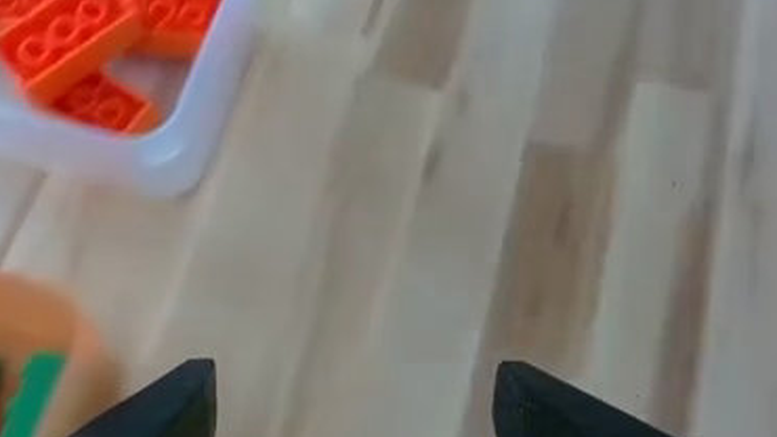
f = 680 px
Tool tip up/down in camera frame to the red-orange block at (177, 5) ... Up
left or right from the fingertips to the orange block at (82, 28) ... Left
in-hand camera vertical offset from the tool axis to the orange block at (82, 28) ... Up 2.2 inches
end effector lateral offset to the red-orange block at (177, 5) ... Left 2.9 inches
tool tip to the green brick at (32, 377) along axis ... 5.4 inches
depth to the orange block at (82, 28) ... 12.5 inches
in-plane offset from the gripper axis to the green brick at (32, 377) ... Left 4.6 inches, then down 2.8 inches
